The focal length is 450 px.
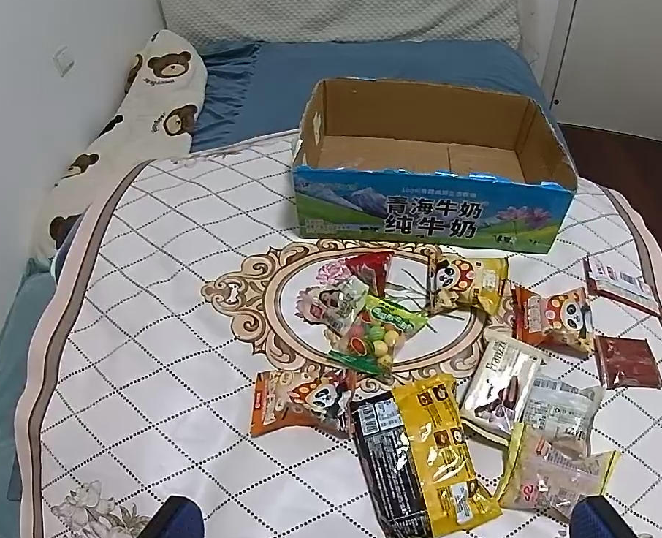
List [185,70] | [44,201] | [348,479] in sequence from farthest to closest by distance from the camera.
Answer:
[185,70] → [44,201] → [348,479]

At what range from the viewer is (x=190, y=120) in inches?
56.35

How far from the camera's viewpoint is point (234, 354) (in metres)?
0.486

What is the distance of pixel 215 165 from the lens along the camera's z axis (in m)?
0.688

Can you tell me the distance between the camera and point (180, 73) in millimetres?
1486

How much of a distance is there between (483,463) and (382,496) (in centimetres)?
11.2

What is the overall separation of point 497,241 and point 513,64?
4.510 feet

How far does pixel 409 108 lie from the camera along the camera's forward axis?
0.683 meters

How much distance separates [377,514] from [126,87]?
1.681 metres

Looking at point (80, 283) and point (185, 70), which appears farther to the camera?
point (185, 70)

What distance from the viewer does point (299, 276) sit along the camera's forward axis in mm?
533

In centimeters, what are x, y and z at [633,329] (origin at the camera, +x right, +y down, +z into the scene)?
(36.5, 5.8, 45.7)

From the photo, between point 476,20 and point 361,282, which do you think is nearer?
point 361,282

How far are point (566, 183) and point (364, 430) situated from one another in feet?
1.269

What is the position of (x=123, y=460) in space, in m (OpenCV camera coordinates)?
(-0.227, 0.189, 0.411)

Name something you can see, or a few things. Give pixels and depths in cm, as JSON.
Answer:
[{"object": "dark red packet", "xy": [627, 360], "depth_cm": 42.8}, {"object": "yellow packet", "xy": [444, 455], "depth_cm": 37.9}, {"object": "bear-print pillow", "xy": [125, 129], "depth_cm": 134.6}, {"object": "black packet", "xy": [386, 468], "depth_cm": 38.1}, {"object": "quilted bed cover", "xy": [175, 384], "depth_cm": 46.0}, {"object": "grey headboard cushion", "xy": [337, 4], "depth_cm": 164.0}]

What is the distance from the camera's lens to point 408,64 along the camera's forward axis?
1.565 metres

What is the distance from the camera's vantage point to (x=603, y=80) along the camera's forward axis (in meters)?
1.787
